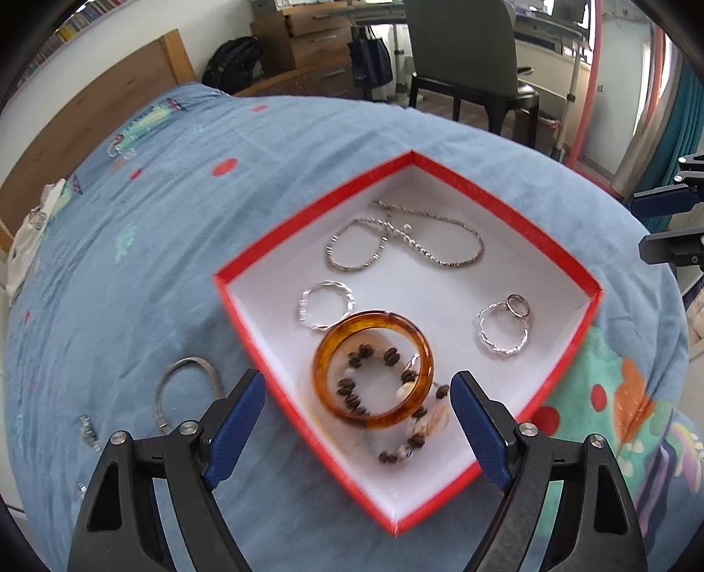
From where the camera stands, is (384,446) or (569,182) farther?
(569,182)

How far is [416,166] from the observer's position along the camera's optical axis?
0.227 m

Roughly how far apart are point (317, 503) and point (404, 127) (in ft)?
1.392

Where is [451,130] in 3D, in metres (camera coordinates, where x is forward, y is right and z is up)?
(0.316, 0.134, 0.243)

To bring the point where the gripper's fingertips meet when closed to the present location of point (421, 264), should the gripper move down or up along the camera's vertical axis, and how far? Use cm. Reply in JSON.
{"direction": "up", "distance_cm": 6.2}

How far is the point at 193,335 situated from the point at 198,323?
0.012 m

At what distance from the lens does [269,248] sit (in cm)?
20.0

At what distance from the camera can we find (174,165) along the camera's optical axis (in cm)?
40.2

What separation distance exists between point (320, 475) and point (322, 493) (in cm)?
1.2

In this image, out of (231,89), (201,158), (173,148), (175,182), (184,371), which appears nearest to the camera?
(184,371)

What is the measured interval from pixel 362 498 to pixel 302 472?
0.156ft

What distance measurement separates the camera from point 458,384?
10.2cm

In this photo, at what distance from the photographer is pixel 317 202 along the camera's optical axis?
202 mm

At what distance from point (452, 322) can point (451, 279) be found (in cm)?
3.5

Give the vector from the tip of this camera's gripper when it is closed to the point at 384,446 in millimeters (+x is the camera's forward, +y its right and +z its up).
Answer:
(15, 16, -53)

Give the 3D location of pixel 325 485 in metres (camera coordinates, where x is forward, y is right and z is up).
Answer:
(0.134, -0.019, -0.110)

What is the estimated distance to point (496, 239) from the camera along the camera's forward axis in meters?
0.205

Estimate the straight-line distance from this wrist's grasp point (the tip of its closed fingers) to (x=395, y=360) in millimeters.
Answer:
46

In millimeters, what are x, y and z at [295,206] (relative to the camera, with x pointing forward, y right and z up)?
(258, -63, 95)

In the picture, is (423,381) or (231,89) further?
(231,89)

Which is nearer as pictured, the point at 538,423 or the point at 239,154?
the point at 538,423

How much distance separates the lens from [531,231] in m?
0.169

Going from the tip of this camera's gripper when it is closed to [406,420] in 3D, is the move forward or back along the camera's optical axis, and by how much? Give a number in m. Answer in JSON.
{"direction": "forward", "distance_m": 0.020}

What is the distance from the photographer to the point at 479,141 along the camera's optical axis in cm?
29.5

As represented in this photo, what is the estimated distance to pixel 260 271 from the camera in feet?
0.680

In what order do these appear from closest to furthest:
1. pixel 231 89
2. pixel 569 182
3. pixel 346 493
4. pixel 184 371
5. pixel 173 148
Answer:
pixel 346 493, pixel 184 371, pixel 569 182, pixel 173 148, pixel 231 89

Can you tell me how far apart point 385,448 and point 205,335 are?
16.0 cm
